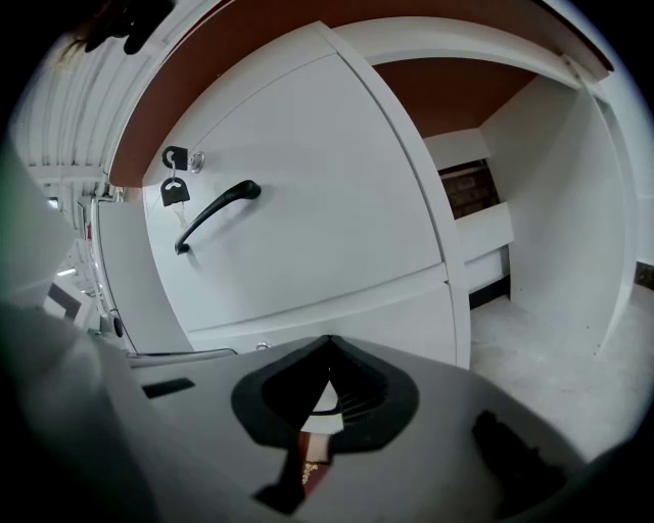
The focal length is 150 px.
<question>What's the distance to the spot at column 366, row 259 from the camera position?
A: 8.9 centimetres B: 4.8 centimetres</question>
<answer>A: 8.9 centimetres</answer>
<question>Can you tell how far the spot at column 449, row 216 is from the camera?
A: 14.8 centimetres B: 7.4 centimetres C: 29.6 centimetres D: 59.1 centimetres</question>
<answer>B: 7.4 centimetres</answer>
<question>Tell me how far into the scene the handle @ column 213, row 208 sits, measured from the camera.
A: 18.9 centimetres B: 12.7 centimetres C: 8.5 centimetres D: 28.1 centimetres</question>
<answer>C: 8.5 centimetres</answer>
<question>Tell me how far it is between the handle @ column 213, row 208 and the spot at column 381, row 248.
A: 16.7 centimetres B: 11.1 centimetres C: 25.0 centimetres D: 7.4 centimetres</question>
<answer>B: 11.1 centimetres</answer>
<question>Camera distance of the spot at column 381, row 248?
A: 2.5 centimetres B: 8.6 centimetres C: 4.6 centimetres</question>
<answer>B: 8.6 centimetres</answer>
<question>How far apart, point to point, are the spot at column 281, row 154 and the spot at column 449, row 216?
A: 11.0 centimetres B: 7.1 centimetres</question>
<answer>A: 11.0 centimetres</answer>
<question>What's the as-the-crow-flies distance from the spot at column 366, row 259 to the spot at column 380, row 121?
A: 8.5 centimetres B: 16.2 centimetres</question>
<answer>A: 8.5 centimetres</answer>
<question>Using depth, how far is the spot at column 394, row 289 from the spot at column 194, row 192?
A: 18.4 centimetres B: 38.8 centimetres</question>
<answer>A: 18.4 centimetres</answer>
